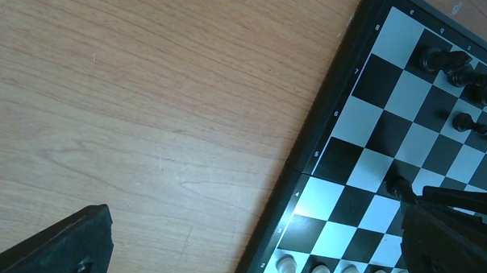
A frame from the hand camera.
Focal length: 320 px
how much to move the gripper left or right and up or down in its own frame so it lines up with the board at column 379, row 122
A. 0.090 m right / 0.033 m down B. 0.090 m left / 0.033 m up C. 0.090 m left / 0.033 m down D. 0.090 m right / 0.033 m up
A. 0.090 m right / 0.033 m down
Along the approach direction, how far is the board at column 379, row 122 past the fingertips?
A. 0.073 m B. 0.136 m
B. 0.136 m
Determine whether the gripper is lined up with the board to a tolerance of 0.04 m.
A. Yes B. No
B. No
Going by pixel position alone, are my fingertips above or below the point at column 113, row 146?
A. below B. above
A. below
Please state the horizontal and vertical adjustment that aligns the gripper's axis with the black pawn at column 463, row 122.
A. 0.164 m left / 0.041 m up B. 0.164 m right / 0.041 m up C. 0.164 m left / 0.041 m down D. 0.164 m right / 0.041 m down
D. 0.164 m right / 0.041 m down
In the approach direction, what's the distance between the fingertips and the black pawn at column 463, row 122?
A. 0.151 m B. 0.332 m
A. 0.151 m
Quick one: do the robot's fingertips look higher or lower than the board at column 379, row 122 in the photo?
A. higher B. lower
B. lower
